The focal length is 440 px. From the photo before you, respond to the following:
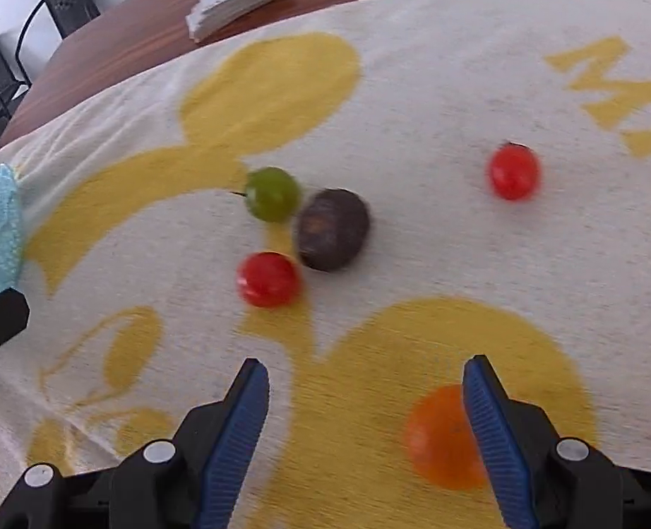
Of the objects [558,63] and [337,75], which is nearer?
[558,63]

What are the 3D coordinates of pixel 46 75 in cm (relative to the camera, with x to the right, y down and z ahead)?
(-50.5, -32.6, 60.3)

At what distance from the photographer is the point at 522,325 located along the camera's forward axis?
0.554 ft

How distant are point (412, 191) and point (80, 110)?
1.353 ft

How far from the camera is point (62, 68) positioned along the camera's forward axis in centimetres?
57.6

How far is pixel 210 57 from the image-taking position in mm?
365

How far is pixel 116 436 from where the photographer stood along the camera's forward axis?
200mm

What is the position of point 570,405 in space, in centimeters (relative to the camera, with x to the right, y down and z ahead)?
(9.6, 5.7, 14.6)

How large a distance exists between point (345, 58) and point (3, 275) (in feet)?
1.037

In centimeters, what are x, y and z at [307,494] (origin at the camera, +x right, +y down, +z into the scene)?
(-0.9, 9.7, 16.6)

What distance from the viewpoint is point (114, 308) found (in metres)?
0.255

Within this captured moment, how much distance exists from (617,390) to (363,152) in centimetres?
18.2

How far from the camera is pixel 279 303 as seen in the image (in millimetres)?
206

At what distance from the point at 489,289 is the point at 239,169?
0.173 meters

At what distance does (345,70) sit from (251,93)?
7.6 cm

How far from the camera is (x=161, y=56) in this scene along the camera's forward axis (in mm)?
426

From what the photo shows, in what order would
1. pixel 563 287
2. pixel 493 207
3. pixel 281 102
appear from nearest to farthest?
pixel 563 287, pixel 493 207, pixel 281 102

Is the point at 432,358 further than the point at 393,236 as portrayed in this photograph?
No

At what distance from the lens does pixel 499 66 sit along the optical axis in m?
0.243

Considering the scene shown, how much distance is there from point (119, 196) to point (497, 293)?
0.279 m

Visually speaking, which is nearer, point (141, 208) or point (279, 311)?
point (279, 311)

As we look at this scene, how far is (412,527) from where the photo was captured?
146 millimetres

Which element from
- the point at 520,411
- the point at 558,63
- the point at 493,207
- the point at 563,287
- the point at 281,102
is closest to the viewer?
the point at 520,411
